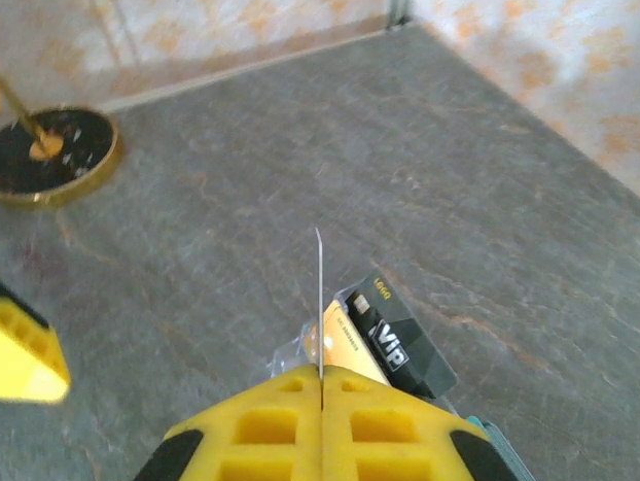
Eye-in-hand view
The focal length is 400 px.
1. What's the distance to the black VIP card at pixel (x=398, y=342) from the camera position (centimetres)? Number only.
25.1
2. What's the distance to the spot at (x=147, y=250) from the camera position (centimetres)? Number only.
40.4
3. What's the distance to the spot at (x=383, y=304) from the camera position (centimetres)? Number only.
26.1
